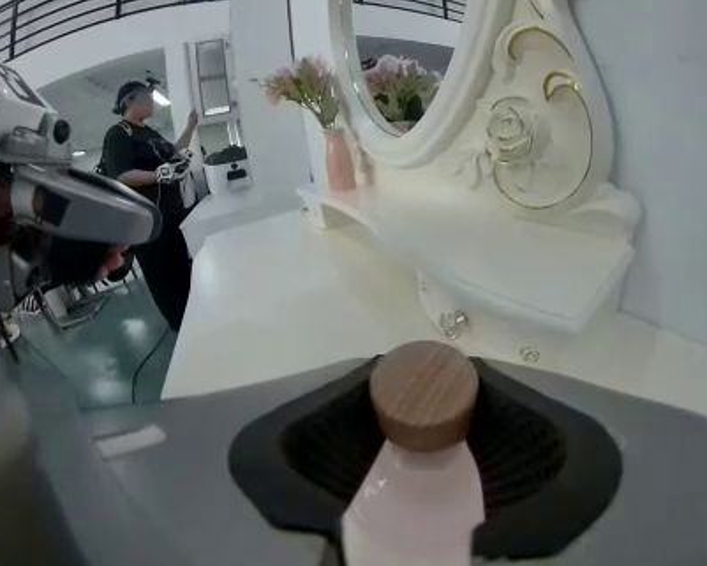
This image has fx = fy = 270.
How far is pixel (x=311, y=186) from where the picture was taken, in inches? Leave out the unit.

26.4

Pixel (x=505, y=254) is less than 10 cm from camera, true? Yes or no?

no

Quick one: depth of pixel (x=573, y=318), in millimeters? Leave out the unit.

119

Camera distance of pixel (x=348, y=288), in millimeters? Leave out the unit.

386

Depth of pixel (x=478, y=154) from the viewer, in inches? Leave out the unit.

10.1

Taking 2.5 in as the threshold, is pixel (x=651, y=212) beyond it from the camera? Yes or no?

yes

